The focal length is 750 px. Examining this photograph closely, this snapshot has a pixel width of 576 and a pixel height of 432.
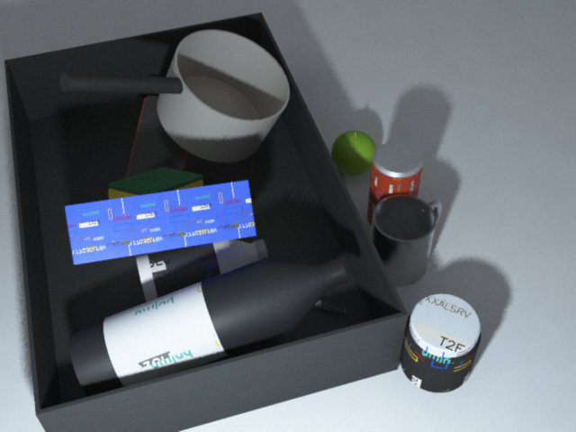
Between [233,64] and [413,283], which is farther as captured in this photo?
[233,64]

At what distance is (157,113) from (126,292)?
0.275 m

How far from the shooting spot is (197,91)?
1132 millimetres

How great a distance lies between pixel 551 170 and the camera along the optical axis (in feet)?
3.708

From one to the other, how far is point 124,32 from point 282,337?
711 millimetres

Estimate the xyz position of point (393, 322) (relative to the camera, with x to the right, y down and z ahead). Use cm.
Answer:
(11.6, 11.7, 82.8)

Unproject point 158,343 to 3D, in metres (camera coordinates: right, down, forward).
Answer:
(-0.139, 0.137, 0.810)

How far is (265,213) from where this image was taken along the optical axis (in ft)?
3.539

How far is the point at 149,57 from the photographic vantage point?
119.7cm

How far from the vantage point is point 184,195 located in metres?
0.865

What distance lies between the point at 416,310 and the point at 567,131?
50.0 cm

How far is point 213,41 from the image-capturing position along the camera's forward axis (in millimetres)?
1101

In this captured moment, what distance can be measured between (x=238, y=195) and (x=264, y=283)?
118mm

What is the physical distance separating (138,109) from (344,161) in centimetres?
36.7

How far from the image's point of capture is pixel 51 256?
3.390 feet

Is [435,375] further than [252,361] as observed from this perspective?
Yes

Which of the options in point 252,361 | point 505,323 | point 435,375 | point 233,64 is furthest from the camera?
point 233,64

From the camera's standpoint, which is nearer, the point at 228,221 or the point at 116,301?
the point at 228,221

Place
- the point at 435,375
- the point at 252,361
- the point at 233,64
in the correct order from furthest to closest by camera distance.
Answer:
the point at 233,64
the point at 435,375
the point at 252,361

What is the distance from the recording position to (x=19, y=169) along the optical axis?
0.993m

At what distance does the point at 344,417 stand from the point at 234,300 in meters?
0.198

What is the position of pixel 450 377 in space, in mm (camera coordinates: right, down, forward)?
(185, 184, 861)

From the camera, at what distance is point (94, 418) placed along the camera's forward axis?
0.791 metres
